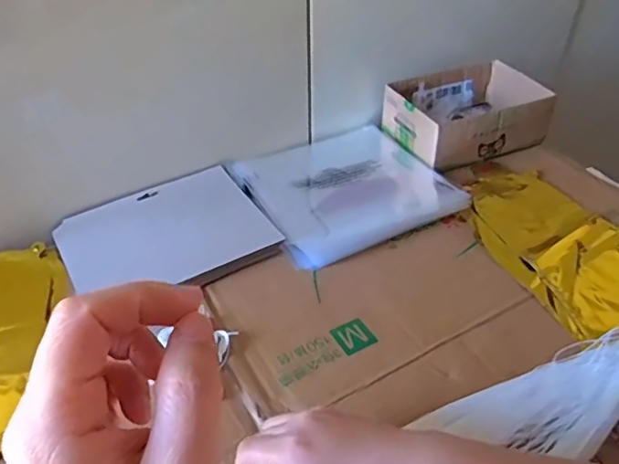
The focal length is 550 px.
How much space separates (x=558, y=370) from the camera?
474mm

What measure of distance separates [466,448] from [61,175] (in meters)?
0.550

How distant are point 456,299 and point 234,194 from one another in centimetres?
28.2

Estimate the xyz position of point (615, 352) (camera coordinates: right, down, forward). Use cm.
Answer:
(26.6, 10.4, 48.1)

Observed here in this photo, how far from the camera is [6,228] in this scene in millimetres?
635

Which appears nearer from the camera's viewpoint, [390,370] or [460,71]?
[390,370]

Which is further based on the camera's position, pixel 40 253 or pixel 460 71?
pixel 460 71

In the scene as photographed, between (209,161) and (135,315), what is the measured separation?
59.3 centimetres

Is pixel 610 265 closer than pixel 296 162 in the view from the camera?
Yes

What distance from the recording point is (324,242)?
2.002 feet

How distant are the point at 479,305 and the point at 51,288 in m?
0.435

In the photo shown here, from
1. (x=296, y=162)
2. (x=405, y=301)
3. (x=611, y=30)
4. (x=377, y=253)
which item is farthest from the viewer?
(x=611, y=30)

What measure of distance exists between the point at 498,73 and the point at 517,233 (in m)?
0.289

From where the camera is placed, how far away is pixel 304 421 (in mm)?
347

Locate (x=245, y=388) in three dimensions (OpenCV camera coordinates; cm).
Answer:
(-5.5, 13.4, 47.3)

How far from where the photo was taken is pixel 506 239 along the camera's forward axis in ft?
2.026

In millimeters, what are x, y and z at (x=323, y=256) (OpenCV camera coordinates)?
(15, 26, 596)

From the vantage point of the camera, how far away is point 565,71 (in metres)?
1.386

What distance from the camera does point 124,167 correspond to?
0.711 m

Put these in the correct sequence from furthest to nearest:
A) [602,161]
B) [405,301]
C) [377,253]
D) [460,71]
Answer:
[602,161], [460,71], [377,253], [405,301]

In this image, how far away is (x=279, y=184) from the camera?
2.223 ft

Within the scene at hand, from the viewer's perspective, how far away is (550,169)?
2.381 feet

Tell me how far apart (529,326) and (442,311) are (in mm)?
83
